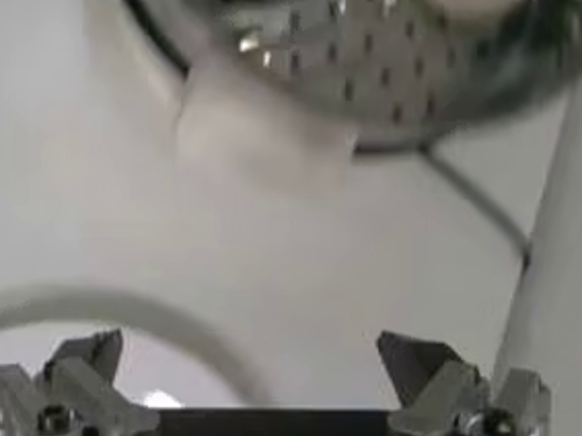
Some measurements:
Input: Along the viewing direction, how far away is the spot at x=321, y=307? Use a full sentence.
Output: From the viewpoint of this photo, the spot at x=321, y=307 is 52.4 cm away.
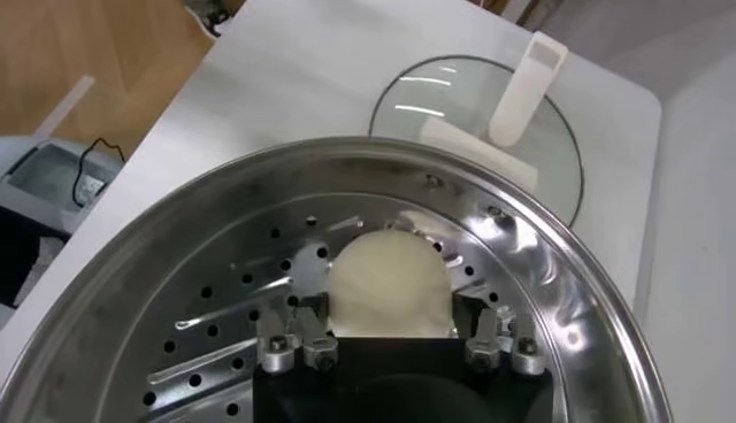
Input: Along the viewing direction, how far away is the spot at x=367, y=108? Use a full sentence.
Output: From the viewpoint of this photo, the spot at x=367, y=108 is 47.0 cm away.
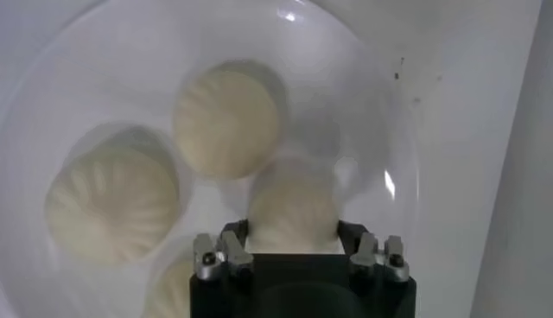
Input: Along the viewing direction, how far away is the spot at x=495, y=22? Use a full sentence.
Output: From the viewpoint of this photo, the spot at x=495, y=22 is 28.8 cm away.
